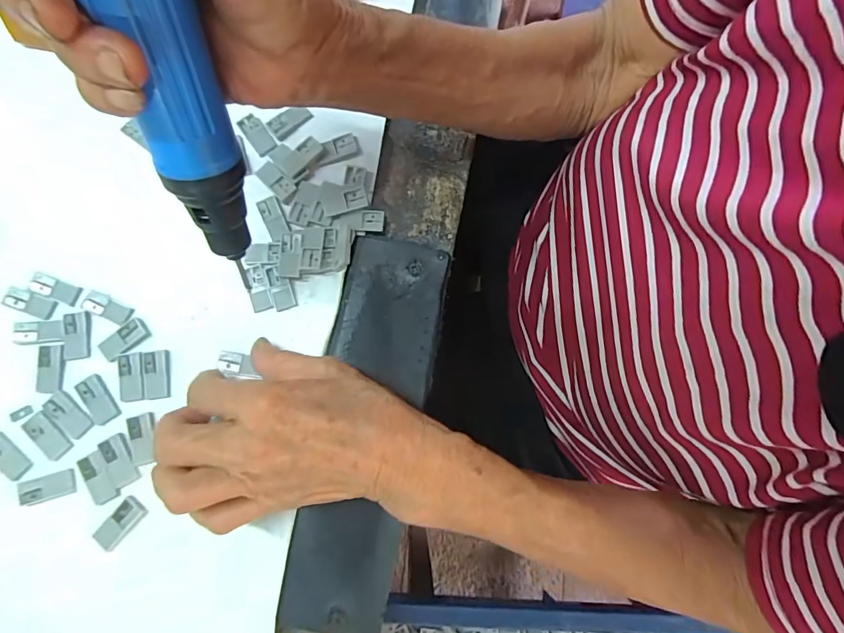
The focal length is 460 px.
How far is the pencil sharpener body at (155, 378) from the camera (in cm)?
26.5
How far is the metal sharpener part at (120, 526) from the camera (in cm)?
24.9
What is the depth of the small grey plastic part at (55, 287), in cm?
27.6
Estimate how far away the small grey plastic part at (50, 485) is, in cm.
25.1
